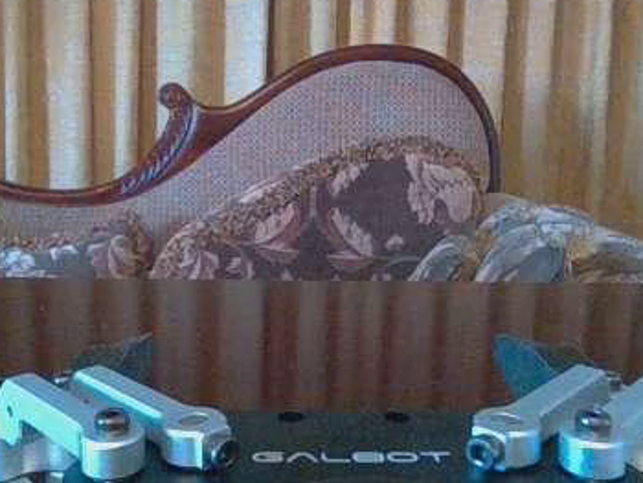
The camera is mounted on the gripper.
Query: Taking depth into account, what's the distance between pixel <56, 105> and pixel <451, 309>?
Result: I'd say 6.4 feet.
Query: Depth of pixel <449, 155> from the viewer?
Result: Somewhere near 5.1 feet.
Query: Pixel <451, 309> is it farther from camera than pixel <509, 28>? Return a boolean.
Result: False
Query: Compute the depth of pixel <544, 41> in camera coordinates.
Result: Depth: 7.7 feet.
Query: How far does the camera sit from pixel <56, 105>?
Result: The camera is 7.2 feet from pixel <56, 105>.
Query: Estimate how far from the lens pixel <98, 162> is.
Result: I'd say 7.4 feet.
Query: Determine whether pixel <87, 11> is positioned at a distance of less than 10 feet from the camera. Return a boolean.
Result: True
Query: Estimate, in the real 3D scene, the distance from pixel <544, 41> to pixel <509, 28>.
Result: About 0.4 feet, straight-line.
